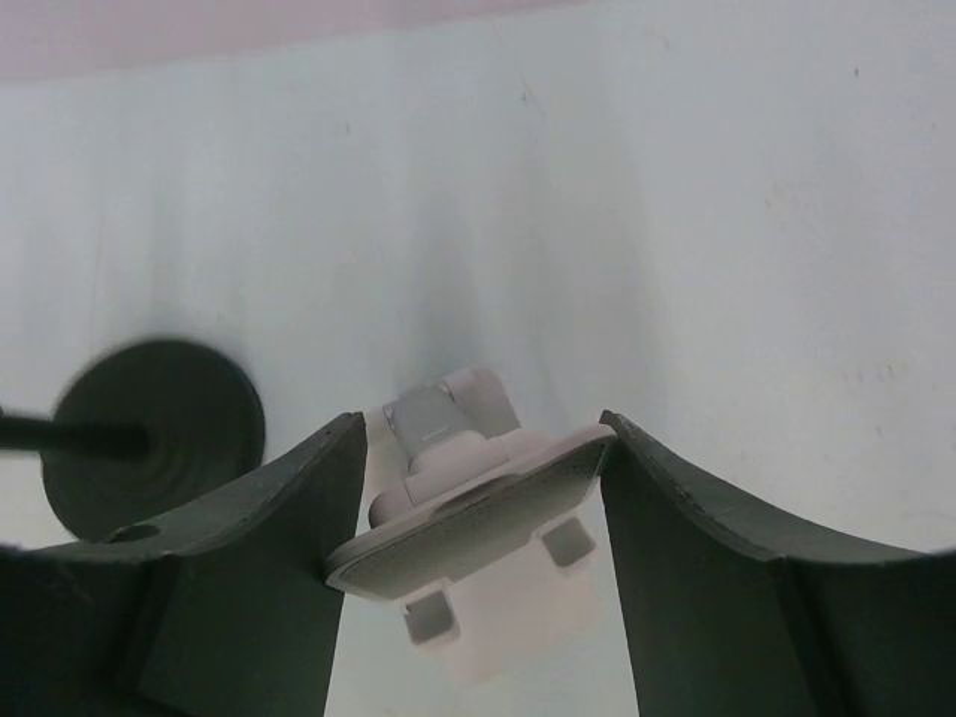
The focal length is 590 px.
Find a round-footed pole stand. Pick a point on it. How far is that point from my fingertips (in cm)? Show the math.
Where the fingertips would meet: pixel (479, 429), depth ~ 14.9 cm
Round-footed pole stand: pixel (187, 407), depth ~ 28.6 cm
Ahead = object depth - fingertip depth = 28.6 - 14.9 = 13.7 cm
Right of the fingertips ~ -14.5 cm
Down from the fingertips ~ 0.5 cm
Distance = sqrt(ahead**2 + right**2 + down**2) = sqrt(13.7**2 + (-14.5)**2 + 0.5**2) = 20.0 cm
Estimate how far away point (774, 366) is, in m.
0.285
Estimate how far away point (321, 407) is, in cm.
29.7
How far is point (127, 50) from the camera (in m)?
0.338
